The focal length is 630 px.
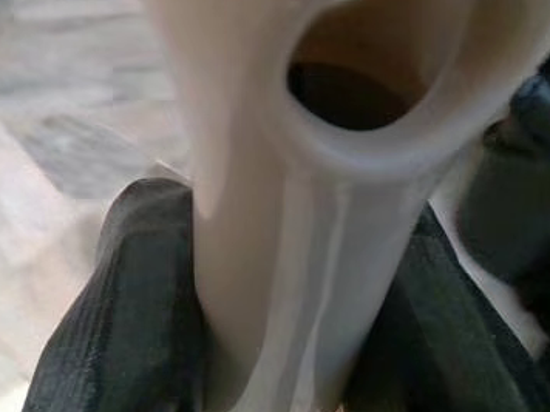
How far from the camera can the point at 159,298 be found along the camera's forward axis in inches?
2.65

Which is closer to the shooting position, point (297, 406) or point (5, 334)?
point (297, 406)

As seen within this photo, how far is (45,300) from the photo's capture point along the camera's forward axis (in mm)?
873

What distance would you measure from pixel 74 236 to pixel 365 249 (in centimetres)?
94.4

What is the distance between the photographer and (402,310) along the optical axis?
7.1 centimetres

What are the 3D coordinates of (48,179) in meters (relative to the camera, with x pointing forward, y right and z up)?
(1.004, -0.371, 0.043)

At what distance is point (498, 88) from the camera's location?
6.4 centimetres

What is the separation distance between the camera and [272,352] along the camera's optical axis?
0.067 metres

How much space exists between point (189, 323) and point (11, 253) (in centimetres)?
92.0

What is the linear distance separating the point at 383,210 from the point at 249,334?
20 millimetres

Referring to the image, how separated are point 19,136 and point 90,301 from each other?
107.4 centimetres

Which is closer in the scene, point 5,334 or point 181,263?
point 181,263

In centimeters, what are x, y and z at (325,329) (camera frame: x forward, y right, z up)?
(6.5, 0.5, -1.2)

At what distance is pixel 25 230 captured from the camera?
0.933 metres

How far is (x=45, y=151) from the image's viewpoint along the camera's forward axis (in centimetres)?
103.8

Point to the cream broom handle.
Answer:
(336, 113)

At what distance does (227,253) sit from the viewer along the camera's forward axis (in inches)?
2.38
